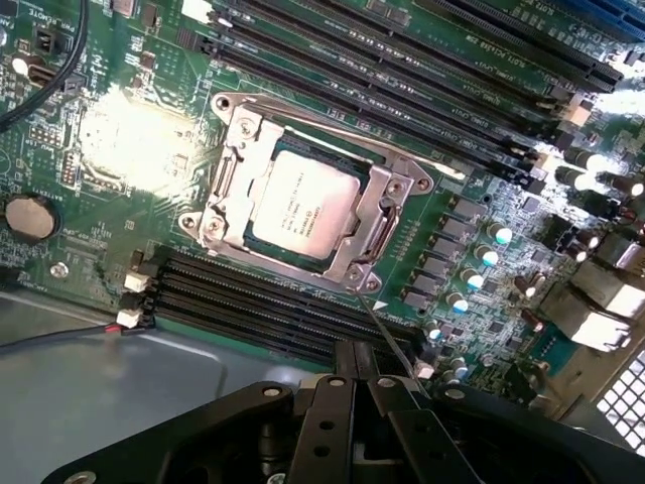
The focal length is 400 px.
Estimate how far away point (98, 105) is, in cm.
16.2
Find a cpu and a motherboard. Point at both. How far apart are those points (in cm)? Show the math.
Cpu: at (301, 207), depth ≈ 17.5 cm
Motherboard: at (102, 61), depth ≈ 15.6 cm
Offset in the image plane ≈ 9.7 cm
Depth offset = 17.5 − 15.6 = 1.9 cm
Straight-line distance = √(offset in the image plane² + depth offset²) = √(9.7² + 1.9²) = 9.9 cm
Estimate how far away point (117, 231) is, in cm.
18.5
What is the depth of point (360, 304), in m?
0.206
